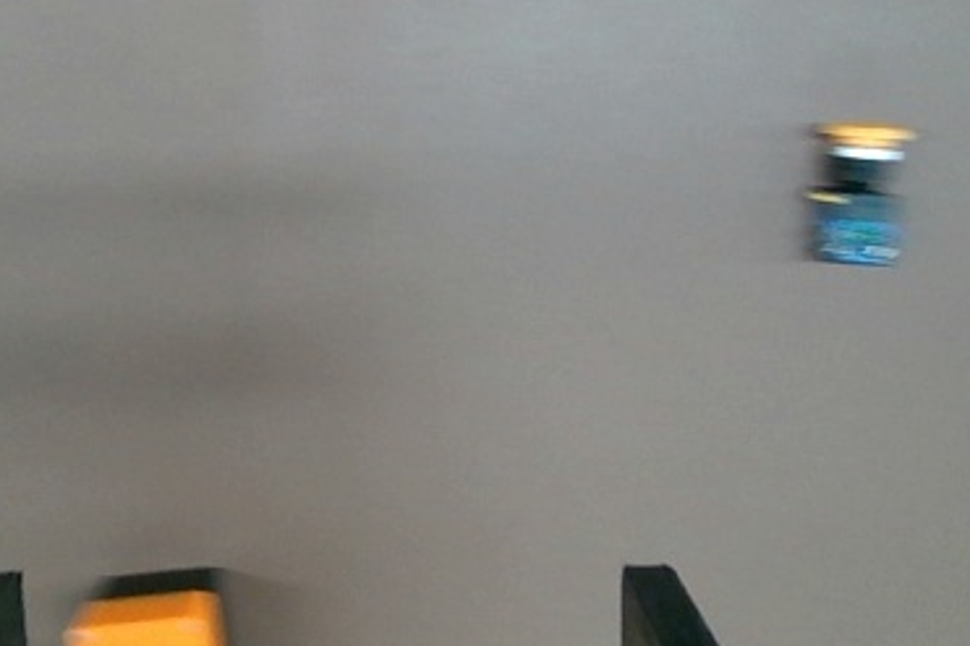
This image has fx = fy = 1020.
[INFO] fingertip distance (the similar orange-capped switch): 44.9 centimeters
